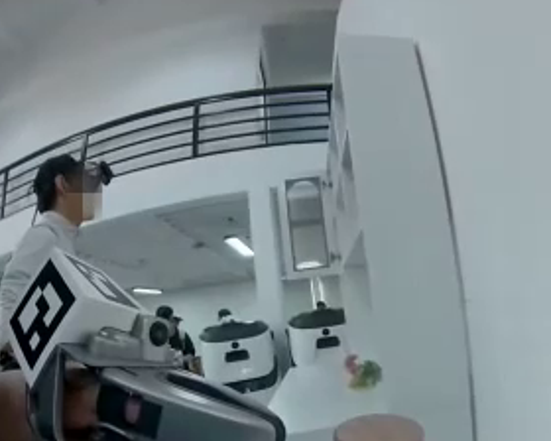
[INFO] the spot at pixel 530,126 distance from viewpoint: 39.9 cm
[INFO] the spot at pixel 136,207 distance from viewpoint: 330.5 cm
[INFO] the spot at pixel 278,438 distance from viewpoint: 13.9 cm
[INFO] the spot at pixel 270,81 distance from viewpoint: 420.0 cm
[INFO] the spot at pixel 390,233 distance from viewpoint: 72.7 cm
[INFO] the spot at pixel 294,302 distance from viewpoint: 273.2 cm
